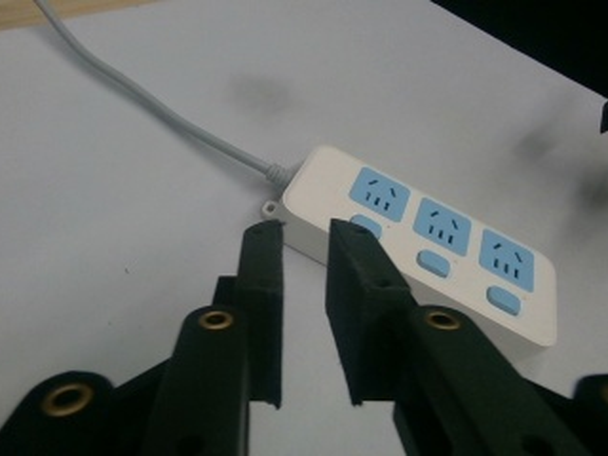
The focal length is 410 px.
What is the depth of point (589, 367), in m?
0.247
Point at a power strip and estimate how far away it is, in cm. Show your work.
Pixel: (474, 270)
Edges: (289, 185), (555, 321)
Apparent span = sqrt((555 - 289)^2 + (321 - 185)^2) = 299 px
Real span: about 16.4 cm
Distance = focal length * real span / apparent span = 410 * 16.4 / 299 = 22.5 cm
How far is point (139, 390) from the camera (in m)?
0.066
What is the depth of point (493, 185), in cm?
33.8
